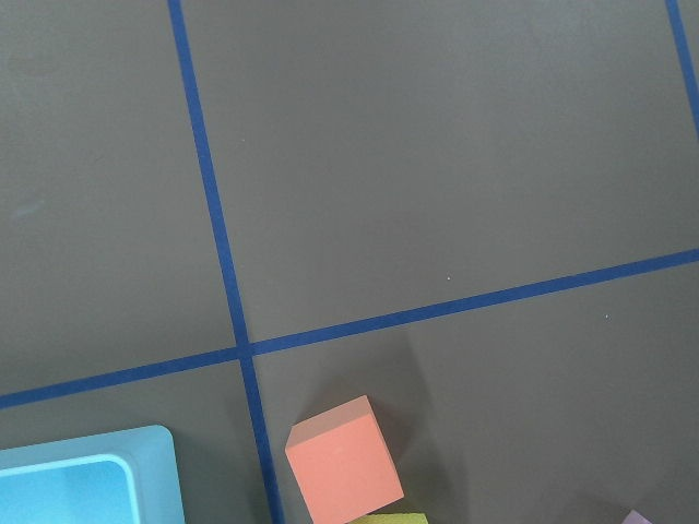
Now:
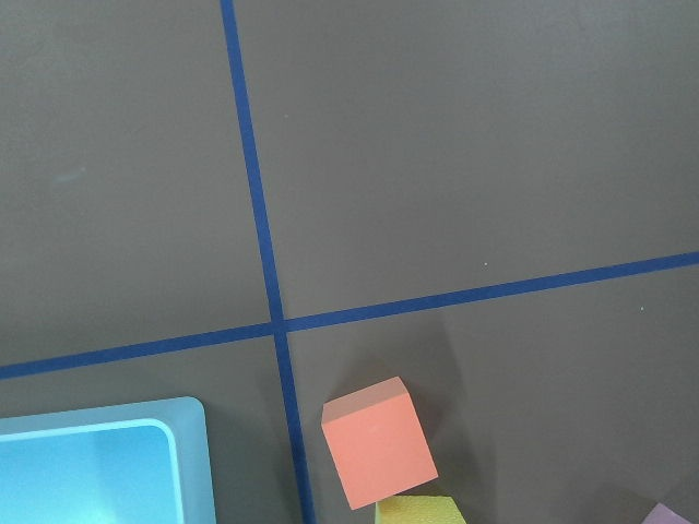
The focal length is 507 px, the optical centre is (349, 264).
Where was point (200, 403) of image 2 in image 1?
[167, 430]
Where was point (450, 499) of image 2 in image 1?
[423, 516]
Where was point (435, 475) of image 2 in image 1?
[401, 495]
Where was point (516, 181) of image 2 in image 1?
[475, 195]
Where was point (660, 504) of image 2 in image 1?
[633, 512]
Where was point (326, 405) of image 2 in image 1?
[294, 427]
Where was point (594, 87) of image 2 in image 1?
[550, 98]
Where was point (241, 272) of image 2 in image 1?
[204, 297]
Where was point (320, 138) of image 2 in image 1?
[278, 160]
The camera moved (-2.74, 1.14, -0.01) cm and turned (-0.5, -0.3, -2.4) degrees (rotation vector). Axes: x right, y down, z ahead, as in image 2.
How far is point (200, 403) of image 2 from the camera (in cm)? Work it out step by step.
Same point in image 1: (167, 430)
Lens distortion: small
With the camera's turn undone = (167, 430) rotated by (0.5, 0.3, 2.4) degrees = (164, 417)
Disparity in x = 164 − 200 = -36 px
Pixels from centre = 164 − 349 = -185 px
Depth = (focal length × move right − pixels from centre × move ahead) ÷ disparity = (507 × (-2.74) − (-185) × (-0.01)) ÷ (-36) = (-1389.18 − 1.85) ÷ (-36) = -1391.03 ÷ (-36) = 38.6 cm
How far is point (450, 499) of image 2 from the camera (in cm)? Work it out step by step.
Same point in image 1: (423, 516)
Lens distortion: small
With the camera's turn undone = (423, 516) rotated by (0.5, 0.3, 2.4) degrees = (415, 514)
Disparity in x = 415 − 450 = -35 px
Pixels from centre = 415 − 349 = 66 px
Depth = (focal length × move right − pixels from centre × move ahead) ÷ disparity = (507 × (-2.74) − 66 × (-0.01)) ÷ (-35) = (-1389.18 − (-0.66)) ÷ (-35) = -1388.52 ÷ (-35) = 39.7 cm
